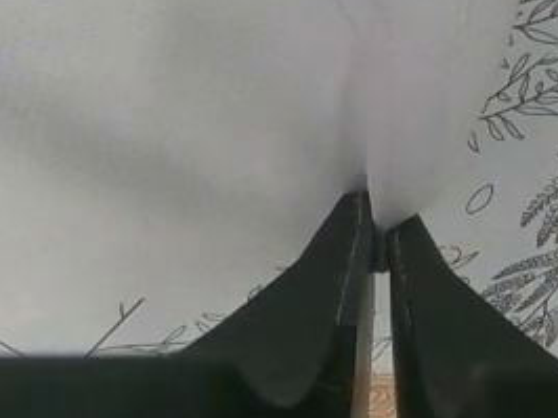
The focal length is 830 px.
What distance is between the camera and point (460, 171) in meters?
0.144

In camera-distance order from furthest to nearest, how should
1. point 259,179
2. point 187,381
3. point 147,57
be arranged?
point 259,179
point 147,57
point 187,381

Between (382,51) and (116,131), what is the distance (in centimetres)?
4.3

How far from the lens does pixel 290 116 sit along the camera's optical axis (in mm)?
131

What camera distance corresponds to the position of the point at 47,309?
0.167m

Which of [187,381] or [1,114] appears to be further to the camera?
[1,114]

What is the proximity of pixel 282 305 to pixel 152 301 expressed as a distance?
77 millimetres

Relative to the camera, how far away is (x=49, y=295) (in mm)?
164

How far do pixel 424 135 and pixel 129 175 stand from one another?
0.049 metres

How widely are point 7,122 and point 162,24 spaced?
3.0 cm

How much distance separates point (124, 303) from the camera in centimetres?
16.8

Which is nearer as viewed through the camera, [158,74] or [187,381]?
[187,381]

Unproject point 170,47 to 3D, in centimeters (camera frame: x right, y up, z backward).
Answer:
(-1.5, 2.4, -12.1)

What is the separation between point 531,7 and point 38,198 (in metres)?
0.086

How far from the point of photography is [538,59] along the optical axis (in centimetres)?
12.6

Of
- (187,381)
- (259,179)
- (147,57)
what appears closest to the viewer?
(187,381)

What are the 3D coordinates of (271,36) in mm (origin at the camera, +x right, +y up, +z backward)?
(-1, 25, -120)

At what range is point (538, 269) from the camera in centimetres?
16.7

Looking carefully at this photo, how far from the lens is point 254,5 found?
116 millimetres

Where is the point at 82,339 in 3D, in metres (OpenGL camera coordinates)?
(-0.039, -0.026, -0.176)

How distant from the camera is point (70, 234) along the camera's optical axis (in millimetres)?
151

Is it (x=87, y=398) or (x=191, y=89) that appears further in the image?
(x=191, y=89)

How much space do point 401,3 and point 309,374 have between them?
6.1 centimetres
